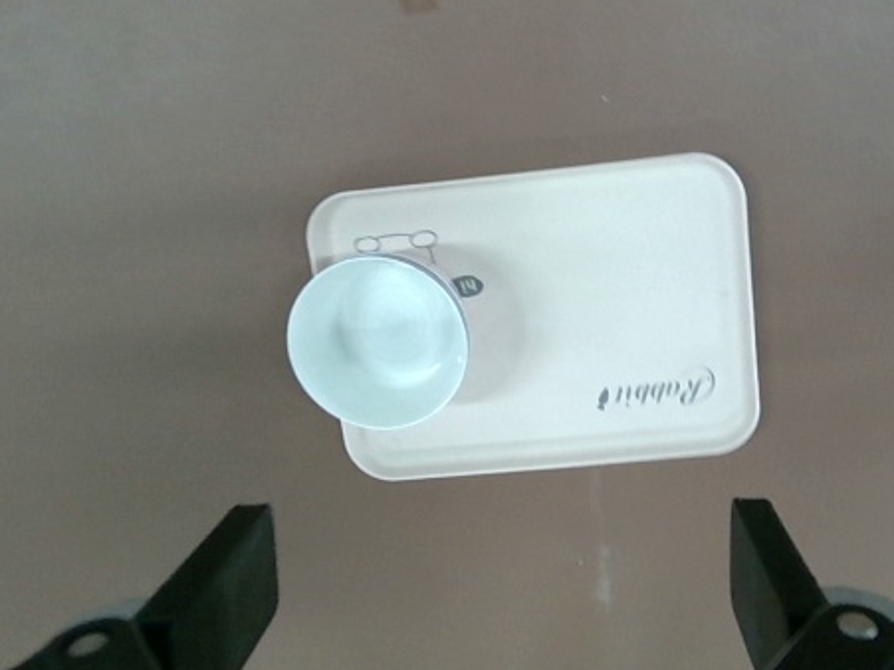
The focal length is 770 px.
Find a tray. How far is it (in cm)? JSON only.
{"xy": [647, 254], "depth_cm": 54.0}
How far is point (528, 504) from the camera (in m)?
0.58
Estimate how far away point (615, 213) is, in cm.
53.5
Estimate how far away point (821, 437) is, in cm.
56.3
